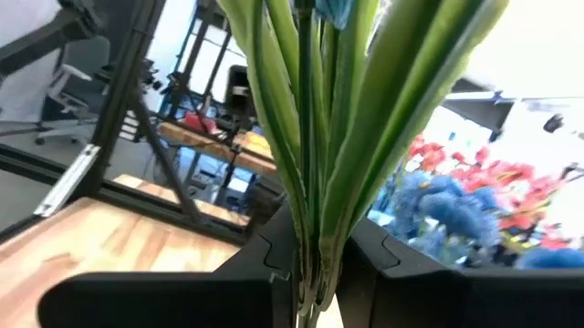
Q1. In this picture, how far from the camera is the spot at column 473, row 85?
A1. 4.244m or so.

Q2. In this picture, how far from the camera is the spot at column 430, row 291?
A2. 0.041m or so.

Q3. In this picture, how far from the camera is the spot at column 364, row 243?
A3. 0.070m or so.

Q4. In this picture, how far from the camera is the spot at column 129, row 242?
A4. 0.511m or so.

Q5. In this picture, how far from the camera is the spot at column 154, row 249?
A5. 0.525m or so.

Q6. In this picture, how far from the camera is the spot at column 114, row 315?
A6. 0.036m or so.

